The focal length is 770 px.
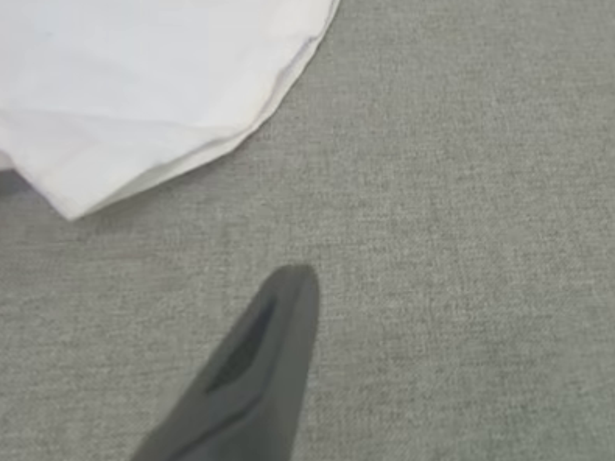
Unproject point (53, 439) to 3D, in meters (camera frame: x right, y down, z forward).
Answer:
(-0.057, 0.047, 0.196)

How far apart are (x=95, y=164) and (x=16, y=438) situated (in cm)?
6.8

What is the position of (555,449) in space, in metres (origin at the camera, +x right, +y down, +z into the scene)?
(0.059, 0.052, 0.182)

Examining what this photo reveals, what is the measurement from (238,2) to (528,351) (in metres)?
0.15

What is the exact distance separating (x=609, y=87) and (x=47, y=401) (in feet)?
0.63

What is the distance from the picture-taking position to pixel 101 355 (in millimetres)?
206

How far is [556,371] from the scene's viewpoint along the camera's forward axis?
193 millimetres

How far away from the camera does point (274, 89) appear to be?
0.25m

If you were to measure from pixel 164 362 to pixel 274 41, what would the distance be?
0.370 ft

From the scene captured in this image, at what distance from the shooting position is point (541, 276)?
0.684 ft

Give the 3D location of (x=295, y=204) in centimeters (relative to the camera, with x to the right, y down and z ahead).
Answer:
(-0.3, -0.8, 22.8)

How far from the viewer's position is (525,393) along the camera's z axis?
0.624 ft

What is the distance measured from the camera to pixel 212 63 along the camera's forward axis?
0.25 metres

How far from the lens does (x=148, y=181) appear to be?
0.23 metres

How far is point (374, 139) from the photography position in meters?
0.24

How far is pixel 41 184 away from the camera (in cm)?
21.1

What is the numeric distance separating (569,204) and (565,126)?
0.109 ft
